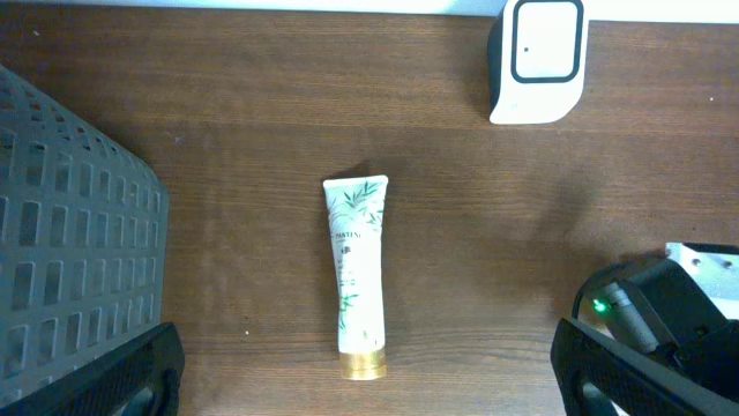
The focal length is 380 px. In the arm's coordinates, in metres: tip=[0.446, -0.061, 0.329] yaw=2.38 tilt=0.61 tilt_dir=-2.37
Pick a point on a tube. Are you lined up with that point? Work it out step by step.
Tube: pixel (355, 195)
Spot straight below the gripper: (363, 284)
Offset right in the picture: about -0.010 m
Offset up in the picture: about 0.094 m
Picture right, in the arm's axes = (cos(yaw), sin(yaw)) = (cos(2.38), sin(2.38)) = (-0.724, 0.690)
Picture up, in the arm's axes = (-sin(yaw), cos(yaw)) = (-0.690, -0.724)
Move = offset right * picture right + offset up * picture up = -0.010 * (-0.724, 0.690) + 0.094 * (-0.690, -0.724) = (-0.058, -0.075) m
Target = tip + move = (0.446, -0.061) + (-0.058, -0.075) = (0.388, -0.136) m
Distance to move = sqrt((-0.058)^2 + (-0.075)^2) = 0.095 m
Lined up (within 0.02 m)? 0.095 >= 0.02, so no
